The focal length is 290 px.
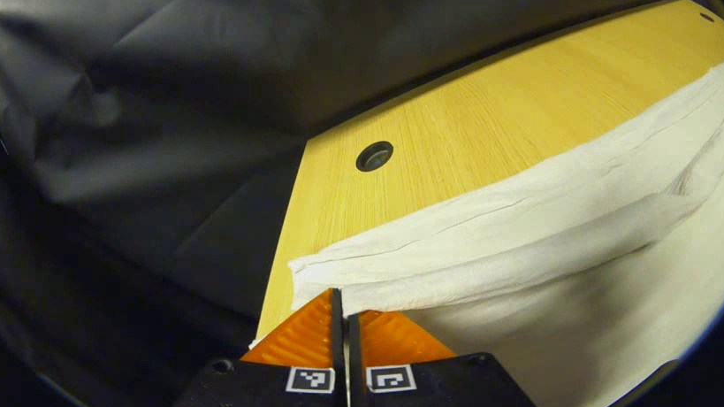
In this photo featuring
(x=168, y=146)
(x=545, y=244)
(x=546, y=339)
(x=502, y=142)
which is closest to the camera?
(x=546, y=339)

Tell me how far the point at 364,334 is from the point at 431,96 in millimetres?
313

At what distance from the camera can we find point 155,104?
0.287 meters

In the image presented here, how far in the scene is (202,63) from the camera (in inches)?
10.32

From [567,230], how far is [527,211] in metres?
0.031

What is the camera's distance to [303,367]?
7.4 cm

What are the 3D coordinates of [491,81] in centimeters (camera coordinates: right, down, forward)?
(15.5, -15.4, 27.6)

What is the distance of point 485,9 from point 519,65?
9.2 centimetres

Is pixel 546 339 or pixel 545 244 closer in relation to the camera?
pixel 546 339

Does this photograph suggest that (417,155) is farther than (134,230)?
No

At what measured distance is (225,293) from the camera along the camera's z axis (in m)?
0.507

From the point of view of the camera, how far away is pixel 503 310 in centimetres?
13.3

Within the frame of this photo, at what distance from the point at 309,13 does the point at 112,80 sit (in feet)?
0.948

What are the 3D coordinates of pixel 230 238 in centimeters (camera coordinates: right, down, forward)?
(-24.1, 8.0, 48.0)

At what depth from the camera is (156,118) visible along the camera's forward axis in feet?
0.998

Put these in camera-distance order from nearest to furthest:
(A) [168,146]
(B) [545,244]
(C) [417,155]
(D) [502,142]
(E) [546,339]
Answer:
(E) [546,339] < (B) [545,244] < (D) [502,142] < (C) [417,155] < (A) [168,146]

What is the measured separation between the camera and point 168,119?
312 mm

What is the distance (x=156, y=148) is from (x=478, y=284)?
0.443 m

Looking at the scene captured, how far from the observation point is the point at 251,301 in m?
0.530

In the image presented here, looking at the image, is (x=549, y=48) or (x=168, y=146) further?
(x=168, y=146)

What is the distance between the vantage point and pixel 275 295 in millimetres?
247

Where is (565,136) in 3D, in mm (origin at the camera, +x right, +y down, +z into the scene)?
(168, -54, 181)

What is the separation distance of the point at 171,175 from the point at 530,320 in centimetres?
48.4
